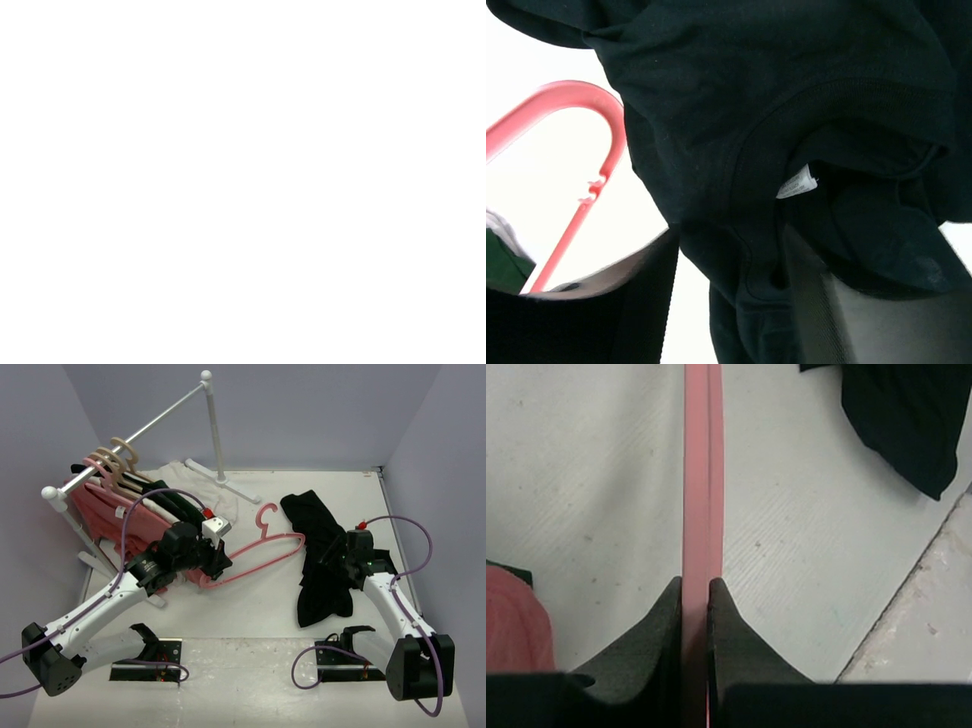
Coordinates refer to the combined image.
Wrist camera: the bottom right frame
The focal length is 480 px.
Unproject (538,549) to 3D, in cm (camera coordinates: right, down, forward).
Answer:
(-12.9, 0.2, 32.6)

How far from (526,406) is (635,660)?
0.302 m

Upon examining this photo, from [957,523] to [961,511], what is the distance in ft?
0.037

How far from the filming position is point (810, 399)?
1.304 feet

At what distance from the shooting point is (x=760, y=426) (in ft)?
1.254

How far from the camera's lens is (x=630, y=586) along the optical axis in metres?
0.341

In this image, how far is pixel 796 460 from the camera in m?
0.388

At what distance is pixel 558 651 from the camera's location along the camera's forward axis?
1.060 ft

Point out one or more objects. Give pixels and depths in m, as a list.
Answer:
- pink bar (700, 415): 0.142 m

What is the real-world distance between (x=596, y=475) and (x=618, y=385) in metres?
0.071

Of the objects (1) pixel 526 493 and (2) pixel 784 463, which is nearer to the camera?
(1) pixel 526 493

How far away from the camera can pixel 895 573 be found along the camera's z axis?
1.318 feet

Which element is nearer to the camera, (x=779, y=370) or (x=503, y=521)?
(x=503, y=521)

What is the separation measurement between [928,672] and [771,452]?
218mm

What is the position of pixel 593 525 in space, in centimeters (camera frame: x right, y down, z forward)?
(-9.5, -1.5, 33.8)

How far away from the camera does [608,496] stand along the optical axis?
0.343 metres

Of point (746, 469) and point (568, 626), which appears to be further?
point (746, 469)

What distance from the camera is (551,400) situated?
338mm
